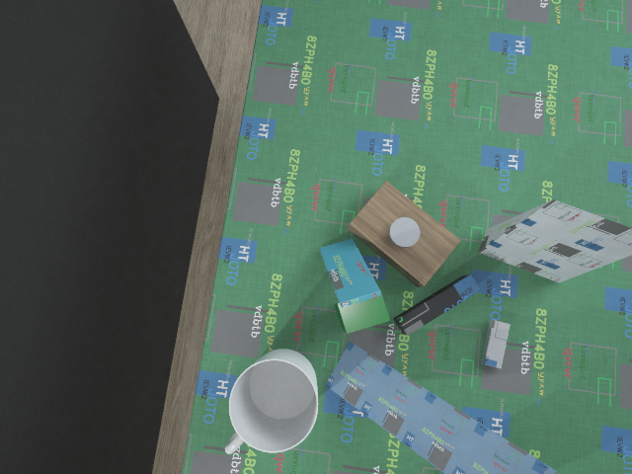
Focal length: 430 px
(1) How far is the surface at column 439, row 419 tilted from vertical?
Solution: 57°.
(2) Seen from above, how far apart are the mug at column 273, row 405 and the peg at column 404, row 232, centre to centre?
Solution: 25 cm.
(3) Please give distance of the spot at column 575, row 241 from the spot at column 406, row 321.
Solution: 21 cm.
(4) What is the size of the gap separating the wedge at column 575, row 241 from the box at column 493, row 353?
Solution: 8 cm.
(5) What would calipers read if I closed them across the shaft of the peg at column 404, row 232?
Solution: 4 cm.
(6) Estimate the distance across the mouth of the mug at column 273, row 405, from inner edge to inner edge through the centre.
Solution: 9 cm.
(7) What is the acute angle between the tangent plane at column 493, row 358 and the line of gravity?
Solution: 90°.
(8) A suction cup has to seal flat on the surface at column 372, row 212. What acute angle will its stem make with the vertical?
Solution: 0°.
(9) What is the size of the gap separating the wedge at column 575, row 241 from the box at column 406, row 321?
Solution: 4 cm.
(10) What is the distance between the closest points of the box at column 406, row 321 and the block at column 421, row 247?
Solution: 2 cm.
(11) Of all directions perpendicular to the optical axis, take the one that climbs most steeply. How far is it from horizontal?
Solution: 9°.
